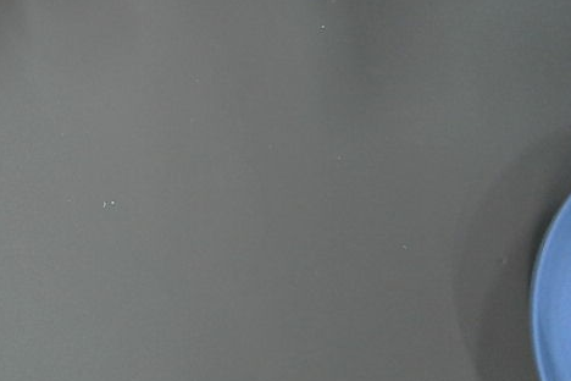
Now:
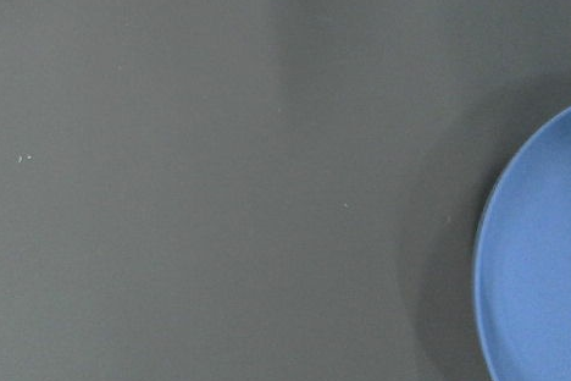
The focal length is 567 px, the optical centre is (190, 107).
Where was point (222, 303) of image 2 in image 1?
[291, 339]
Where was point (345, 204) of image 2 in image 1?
[405, 245]
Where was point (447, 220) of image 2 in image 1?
[502, 260]
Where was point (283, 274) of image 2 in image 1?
[348, 312]
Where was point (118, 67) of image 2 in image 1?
[190, 120]
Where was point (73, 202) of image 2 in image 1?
[152, 244]
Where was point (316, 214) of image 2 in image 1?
[377, 255]
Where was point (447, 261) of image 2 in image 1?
[504, 300]
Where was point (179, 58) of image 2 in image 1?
[246, 110]
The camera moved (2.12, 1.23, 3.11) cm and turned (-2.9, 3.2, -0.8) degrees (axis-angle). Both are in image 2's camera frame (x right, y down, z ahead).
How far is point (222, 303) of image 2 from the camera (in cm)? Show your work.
Match in image 1: (291, 339)
Lens distortion: small
Without the rotation = (291, 339) rotated by (2.9, -3.2, 0.8) degrees = (254, 306)
Disparity in x = 254 − 222 = 32 px
Pixels from centre = 254 − 190 = 64 px
Depth = (focal length × move right − pixels from centre × move ahead) / disparity = (567 × 2.12 − 64 × 3.11) / 32 = (1202.04 − 199.04) / 32 = 1003 / 32 = 31.3 cm
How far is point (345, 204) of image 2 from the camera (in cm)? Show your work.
Match in image 1: (405, 245)
Lens distortion: small
Without the rotation = (405, 245) rotated by (2.9, -3.2, 0.8) degrees = (366, 215)
Disparity in x = 366 − 345 = 21 px
Pixels from centre = 366 − 190 = 176 px
Depth = (focal length × move right − pixels from centre × move ahead) / disparity = (567 × 2.12 − 176 × 3.11) / 21 = (1202.04 − 547.36) / 21 = 654.68 / 21 = 31.2 cm
